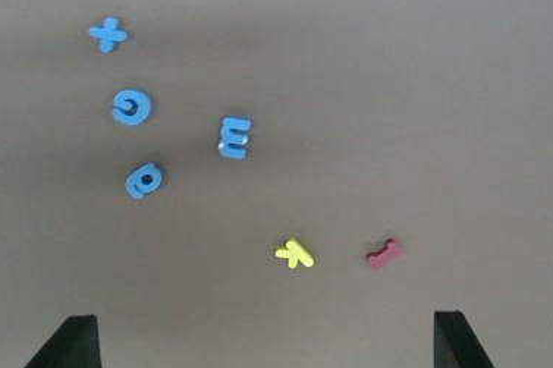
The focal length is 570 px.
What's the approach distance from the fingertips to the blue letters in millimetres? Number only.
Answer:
344
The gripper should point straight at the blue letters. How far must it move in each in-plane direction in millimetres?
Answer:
left 137; up 28
